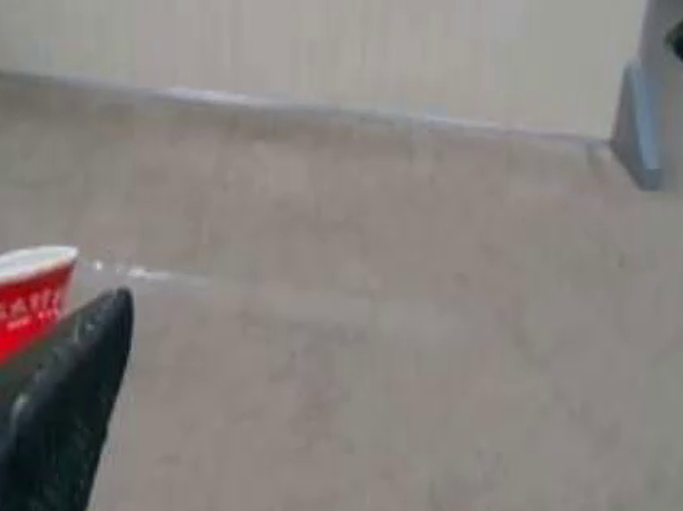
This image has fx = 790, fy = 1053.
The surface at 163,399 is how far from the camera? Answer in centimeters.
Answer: 70.9 centimeters
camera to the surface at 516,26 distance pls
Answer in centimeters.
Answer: 120.6 centimeters
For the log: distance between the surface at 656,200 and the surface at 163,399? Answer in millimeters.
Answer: 770 millimeters
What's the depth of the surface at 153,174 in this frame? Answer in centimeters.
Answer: 102.9 centimeters
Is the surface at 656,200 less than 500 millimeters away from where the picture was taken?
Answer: no
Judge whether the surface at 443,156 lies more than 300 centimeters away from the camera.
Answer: no
